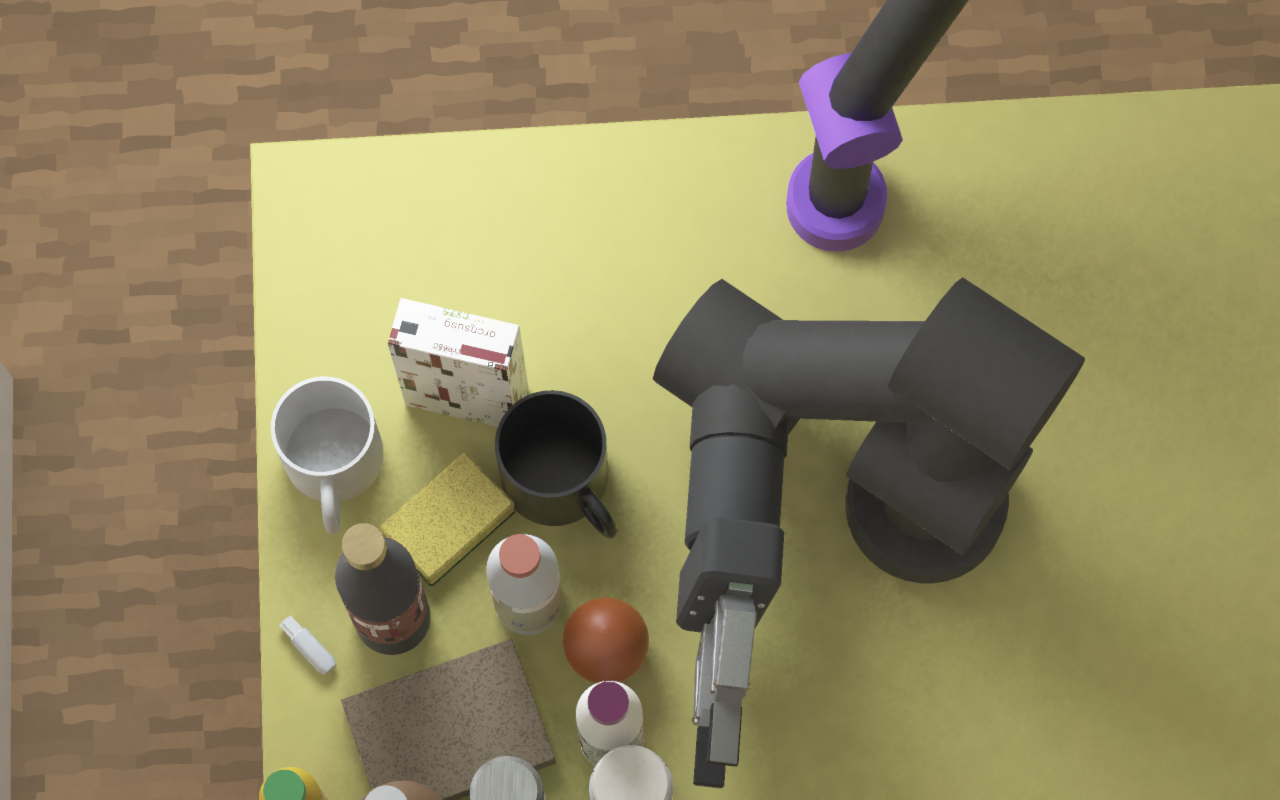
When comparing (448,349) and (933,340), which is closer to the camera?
(933,340)

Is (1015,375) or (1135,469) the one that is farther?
(1135,469)

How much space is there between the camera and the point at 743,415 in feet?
6.961

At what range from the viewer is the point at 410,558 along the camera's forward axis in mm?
2086

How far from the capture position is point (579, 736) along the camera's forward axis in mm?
2129

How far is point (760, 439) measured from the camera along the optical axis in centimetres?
212.1

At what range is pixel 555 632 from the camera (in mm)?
2214

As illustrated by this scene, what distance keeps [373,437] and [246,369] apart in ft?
2.494

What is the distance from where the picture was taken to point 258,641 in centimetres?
283.2

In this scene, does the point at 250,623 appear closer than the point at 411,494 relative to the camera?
No

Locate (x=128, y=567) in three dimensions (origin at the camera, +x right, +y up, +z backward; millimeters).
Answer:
(-516, -169, -2856)

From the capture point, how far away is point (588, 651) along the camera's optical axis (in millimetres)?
2147

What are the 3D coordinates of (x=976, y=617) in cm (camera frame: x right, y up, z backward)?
(26.3, -17.0, -221.5)

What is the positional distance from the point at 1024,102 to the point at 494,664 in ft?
2.113

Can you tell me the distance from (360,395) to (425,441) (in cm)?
9.1

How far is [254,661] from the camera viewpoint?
9.272ft

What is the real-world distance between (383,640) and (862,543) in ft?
1.244
